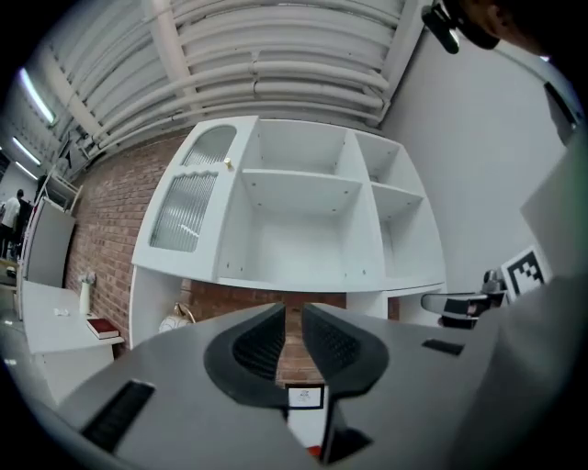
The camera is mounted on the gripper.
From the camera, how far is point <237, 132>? 17.2 inches
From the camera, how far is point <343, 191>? 18.0 inches
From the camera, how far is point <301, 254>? 22.4 inches
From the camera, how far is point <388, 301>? 22.6 inches
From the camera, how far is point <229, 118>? 18.8 inches
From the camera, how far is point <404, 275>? 19.4 inches
